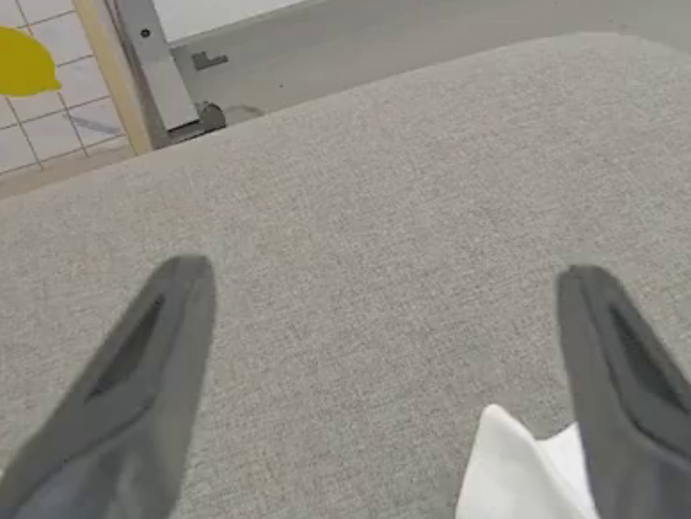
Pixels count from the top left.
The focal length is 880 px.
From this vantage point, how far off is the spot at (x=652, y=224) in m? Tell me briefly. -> I'd estimate 0.35 meters.
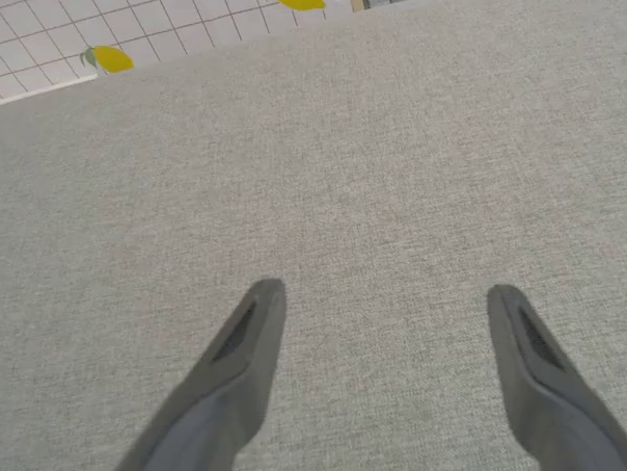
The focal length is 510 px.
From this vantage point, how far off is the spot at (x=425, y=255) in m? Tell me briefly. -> I'd estimate 0.21 meters.
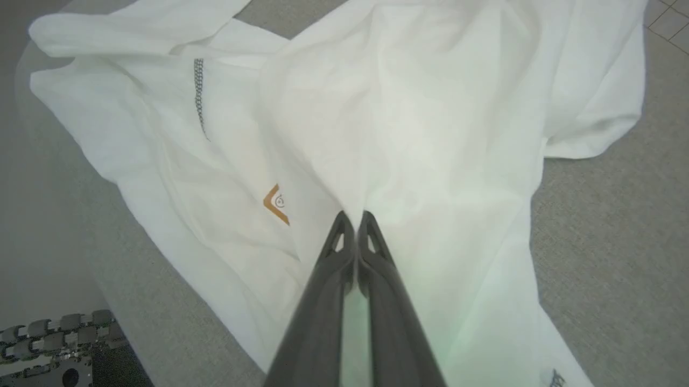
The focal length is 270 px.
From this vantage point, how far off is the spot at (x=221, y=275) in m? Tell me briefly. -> I'd estimate 0.15 meters.
